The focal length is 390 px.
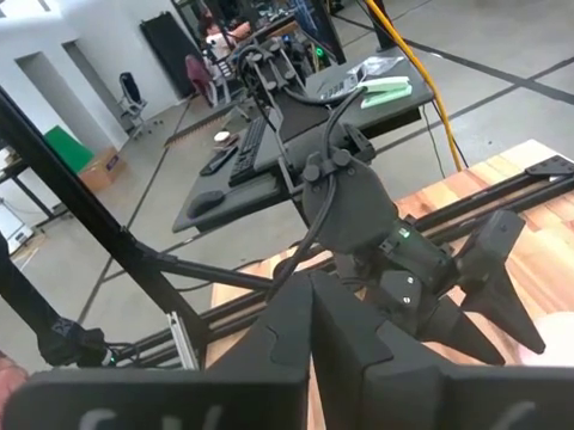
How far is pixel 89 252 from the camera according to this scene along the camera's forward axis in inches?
154.28

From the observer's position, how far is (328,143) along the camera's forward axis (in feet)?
1.00

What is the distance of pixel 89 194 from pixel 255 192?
1.692 ft

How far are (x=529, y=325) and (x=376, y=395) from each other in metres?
0.31

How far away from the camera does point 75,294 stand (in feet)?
10.76

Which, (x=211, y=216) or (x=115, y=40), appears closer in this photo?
(x=211, y=216)

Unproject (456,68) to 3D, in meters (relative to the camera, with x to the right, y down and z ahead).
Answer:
(1.426, -1.235, 3.290)

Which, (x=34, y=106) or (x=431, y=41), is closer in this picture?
(x=431, y=41)

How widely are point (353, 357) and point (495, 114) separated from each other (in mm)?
2867

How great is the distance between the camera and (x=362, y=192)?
0.28 meters

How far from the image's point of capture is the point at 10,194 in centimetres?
488.1

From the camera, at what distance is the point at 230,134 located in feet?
5.05

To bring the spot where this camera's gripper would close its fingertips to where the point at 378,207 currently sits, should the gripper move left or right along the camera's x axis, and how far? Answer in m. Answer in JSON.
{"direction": "right", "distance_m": 0.059}

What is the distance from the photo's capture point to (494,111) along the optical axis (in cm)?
253.9

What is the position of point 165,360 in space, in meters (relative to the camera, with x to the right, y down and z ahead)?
(-0.247, 0.296, 0.776)

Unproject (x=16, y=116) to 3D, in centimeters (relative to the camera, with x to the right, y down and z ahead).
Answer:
(-36.3, -13.2, 50.4)

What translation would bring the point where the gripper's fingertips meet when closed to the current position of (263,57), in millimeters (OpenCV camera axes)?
(-35, -207, 353)

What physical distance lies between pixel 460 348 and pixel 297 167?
219 millimetres

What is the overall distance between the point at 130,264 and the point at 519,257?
24.52 inches

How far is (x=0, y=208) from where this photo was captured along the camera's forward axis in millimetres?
4755

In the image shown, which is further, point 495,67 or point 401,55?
point 495,67

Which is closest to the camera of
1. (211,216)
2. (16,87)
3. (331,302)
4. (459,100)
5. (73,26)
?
(331,302)

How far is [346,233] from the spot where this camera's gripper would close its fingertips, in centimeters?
18.1

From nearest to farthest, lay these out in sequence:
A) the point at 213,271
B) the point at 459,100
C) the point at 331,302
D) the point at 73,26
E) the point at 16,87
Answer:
the point at 331,302
the point at 213,271
the point at 459,100
the point at 16,87
the point at 73,26

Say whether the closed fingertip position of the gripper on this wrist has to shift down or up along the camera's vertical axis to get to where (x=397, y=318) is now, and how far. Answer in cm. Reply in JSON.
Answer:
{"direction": "down", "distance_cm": 6.1}

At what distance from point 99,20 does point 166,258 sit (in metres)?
6.69

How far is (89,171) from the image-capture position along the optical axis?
518.9 cm
